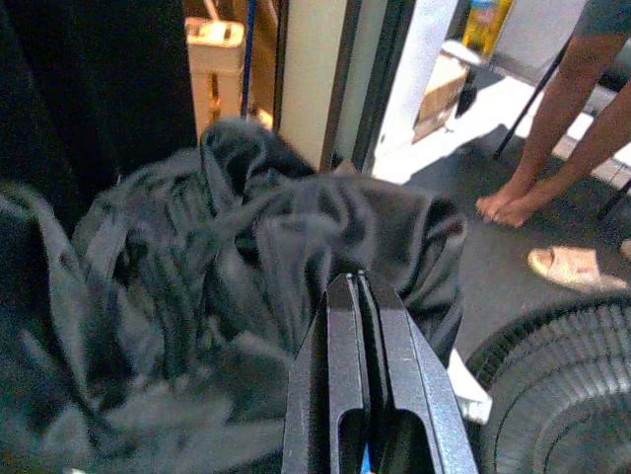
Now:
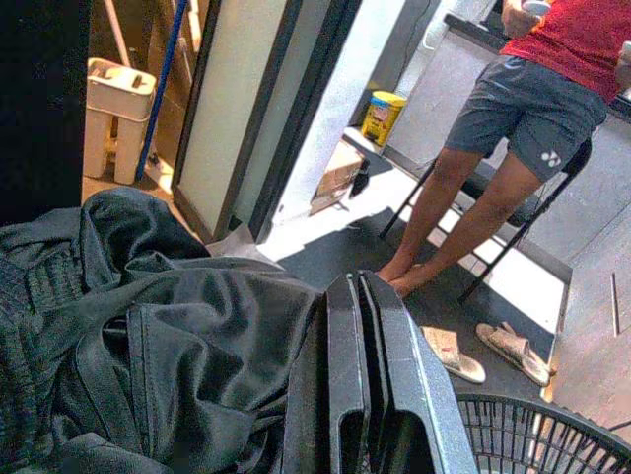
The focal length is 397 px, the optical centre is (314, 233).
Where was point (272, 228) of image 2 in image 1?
[375, 162]
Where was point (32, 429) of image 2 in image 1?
[193, 328]
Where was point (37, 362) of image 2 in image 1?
[188, 275]
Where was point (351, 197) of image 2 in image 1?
[457, 116]
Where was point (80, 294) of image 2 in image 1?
[210, 216]
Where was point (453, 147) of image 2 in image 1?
[585, 33]
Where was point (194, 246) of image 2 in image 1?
[303, 167]
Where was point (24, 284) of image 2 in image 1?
[165, 213]
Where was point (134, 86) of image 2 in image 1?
[225, 38]
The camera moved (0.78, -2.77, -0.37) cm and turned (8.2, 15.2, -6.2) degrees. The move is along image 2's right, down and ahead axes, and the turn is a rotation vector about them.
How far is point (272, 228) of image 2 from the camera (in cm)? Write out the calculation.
Match in image 1: (375, 162)
Lens distortion: small
Corrected for the turn = (375, 162) rotated by (-8.2, -15.2, 6.2) degrees = (273, 221)
Disparity in y = 221 − 228 = -7 px, too small to triangulate
Depth by eye ≈ 129.6 cm
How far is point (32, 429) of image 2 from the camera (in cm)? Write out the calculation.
Match in image 1: (193, 328)
Lens distortion: small
Corrected for the turn = (193, 328) rotated by (-8.2, -15.2, 6.2) degrees = (39, 386)
Disparity in y = 386 − 429 = -43 px
Pixels from centre = 386 − 233 = 153 px
Depth = (focal length × move down − pixels from centre × move ahead) ÷ disparity = (397 × (-2.77) − 153 × (-0.37)) ÷ (-43) = (-1099.69 − (-56.61)) ÷ (-43) = -1043.08 ÷ (-43) = 24.3 cm
